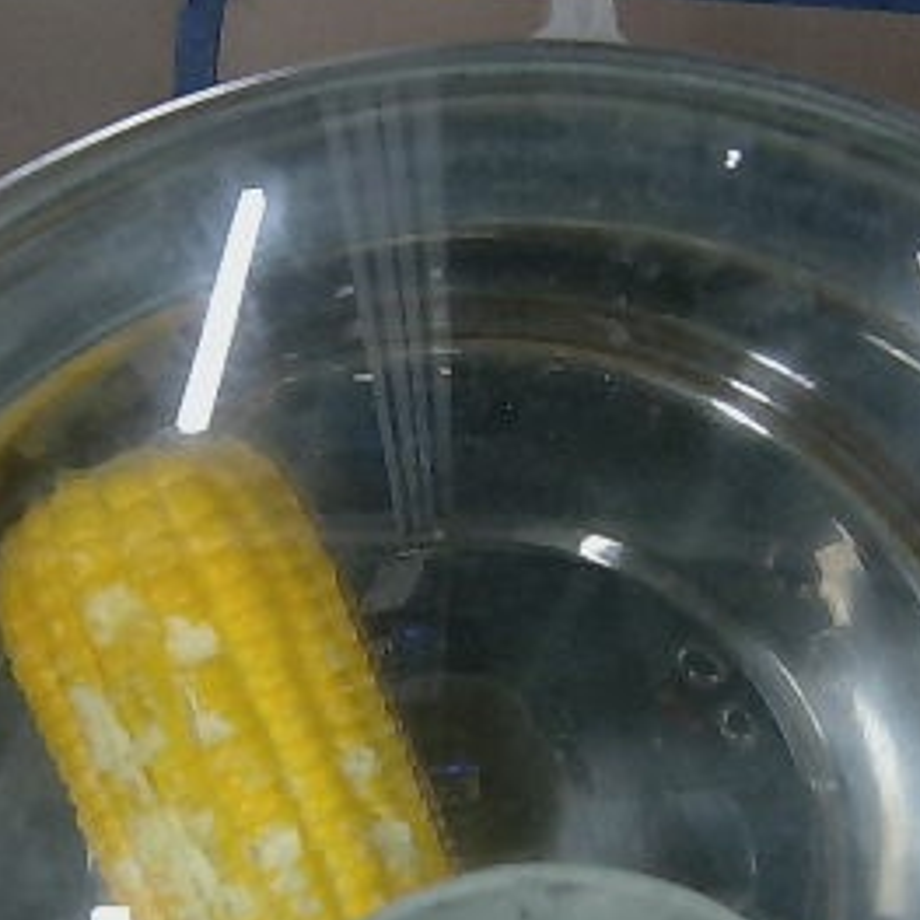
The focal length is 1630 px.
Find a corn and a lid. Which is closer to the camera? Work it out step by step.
Corn: at (215, 722), depth: about 22.6 cm
Lid: at (837, 554), depth: about 26.9 cm
Depths: 22.6 < 26.9
Closer: corn
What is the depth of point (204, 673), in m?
0.226
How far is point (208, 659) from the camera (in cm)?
22.6
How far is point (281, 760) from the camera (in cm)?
22.9
